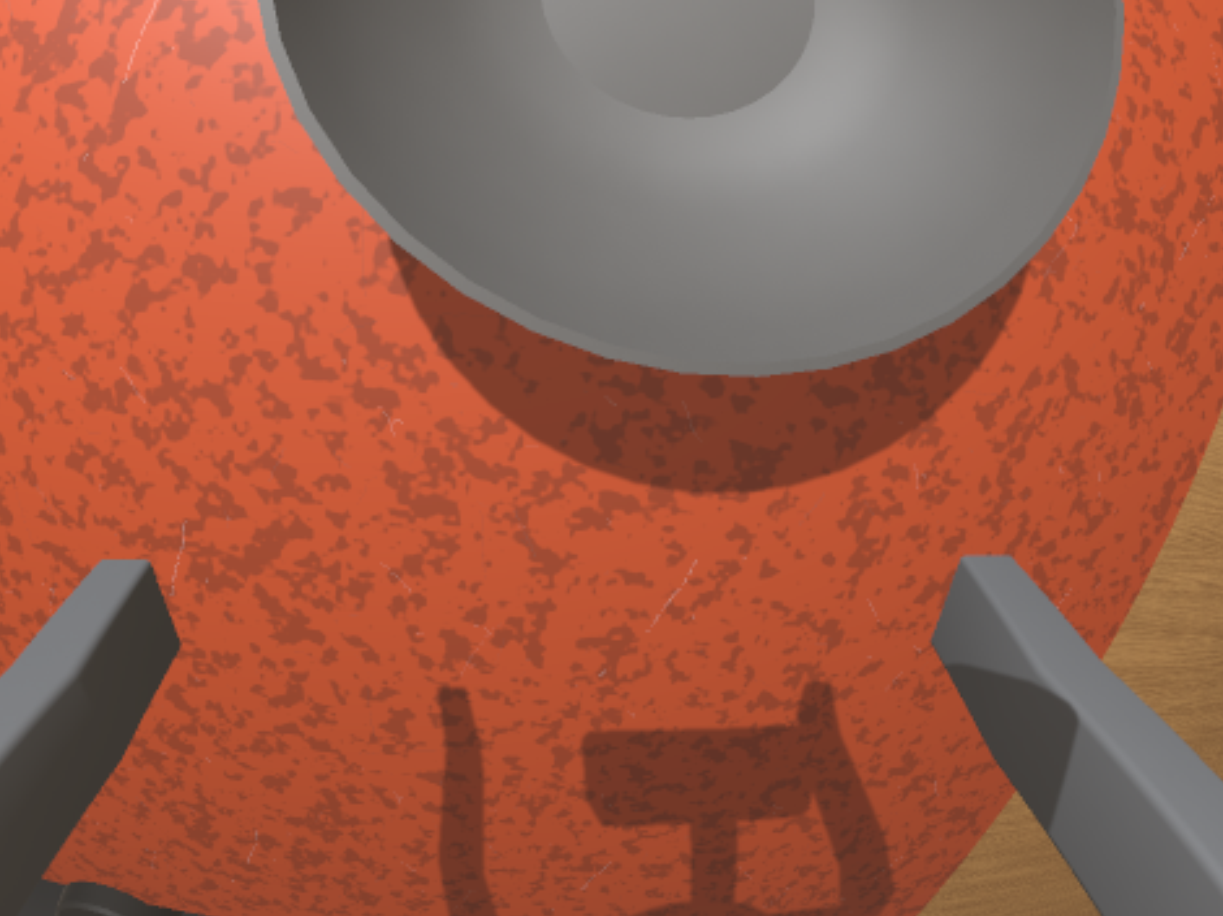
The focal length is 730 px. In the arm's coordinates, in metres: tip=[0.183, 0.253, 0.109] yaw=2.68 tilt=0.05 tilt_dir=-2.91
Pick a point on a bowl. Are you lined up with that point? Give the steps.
Bowl: pixel (706, 123)
Going straight down, the gripper lands at: (536, 317)
Error right in the image ≈ 0.048 m
Error up in the image ≈ 0.060 m
Image right, in the arm's axes = (cos(yaw), sin(yaw)) = (cos(2.68), sin(2.68)) = (-0.895, 0.445)
Image up, in the arm's axes = (-sin(yaw), cos(yaw)) = (-0.445, -0.895)
Move = error right · image right + error up · image up = 0.048 · (-0.895, 0.445) + 0.060 · (-0.445, -0.895) = (-0.070, -0.032) m
Goal = tip + move = (0.183, 0.253) + (-0.070, -0.032) = (0.113, 0.221) m
Distance to move = √((-0.070)² + (-0.032)²) = 0.077 m
Lined up (within 0.02 m)? 0.077 ≥ 0.02, so no
